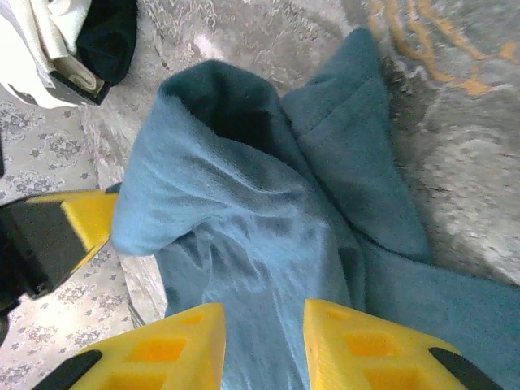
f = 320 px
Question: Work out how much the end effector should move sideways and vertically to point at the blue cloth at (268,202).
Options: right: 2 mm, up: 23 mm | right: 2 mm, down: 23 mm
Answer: right: 2 mm, up: 23 mm

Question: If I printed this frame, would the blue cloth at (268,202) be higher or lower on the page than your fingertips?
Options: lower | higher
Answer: higher

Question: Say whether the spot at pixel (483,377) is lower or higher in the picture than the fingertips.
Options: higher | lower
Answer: lower

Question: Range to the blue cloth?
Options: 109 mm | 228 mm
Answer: 109 mm

